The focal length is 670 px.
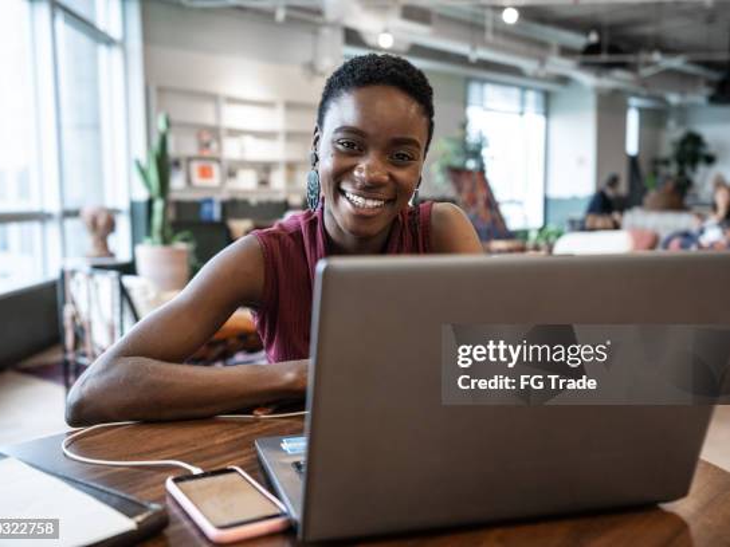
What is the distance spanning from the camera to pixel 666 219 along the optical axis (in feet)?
25.3

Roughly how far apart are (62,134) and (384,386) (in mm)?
5872

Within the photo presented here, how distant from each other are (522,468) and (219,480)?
14.6 inches

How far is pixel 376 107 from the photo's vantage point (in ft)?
3.70

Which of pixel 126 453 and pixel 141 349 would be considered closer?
pixel 126 453

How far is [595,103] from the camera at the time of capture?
1275 centimetres

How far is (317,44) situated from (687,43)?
7.63 metres

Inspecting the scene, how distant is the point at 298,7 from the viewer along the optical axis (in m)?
7.92

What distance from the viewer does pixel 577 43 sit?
1041 centimetres

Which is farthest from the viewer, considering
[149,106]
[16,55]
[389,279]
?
[149,106]

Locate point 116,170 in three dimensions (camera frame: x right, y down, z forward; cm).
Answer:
(-264, -109, 713)

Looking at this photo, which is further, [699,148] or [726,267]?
[699,148]

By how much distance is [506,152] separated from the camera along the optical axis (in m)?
12.5

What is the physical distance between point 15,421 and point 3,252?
1.87m

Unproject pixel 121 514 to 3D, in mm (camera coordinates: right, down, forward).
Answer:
(-251, 248, 693)

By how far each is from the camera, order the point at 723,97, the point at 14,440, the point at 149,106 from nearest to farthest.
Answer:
the point at 14,440, the point at 149,106, the point at 723,97

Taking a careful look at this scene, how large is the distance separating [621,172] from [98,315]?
12714mm

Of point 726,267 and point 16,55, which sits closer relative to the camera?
point 726,267

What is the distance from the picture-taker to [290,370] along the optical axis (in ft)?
3.59

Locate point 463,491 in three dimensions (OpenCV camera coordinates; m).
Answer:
(0.10, 0.21, 0.65)

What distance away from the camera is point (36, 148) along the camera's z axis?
5303 millimetres

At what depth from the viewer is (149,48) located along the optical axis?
7154 millimetres

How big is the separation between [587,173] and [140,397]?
12951 mm
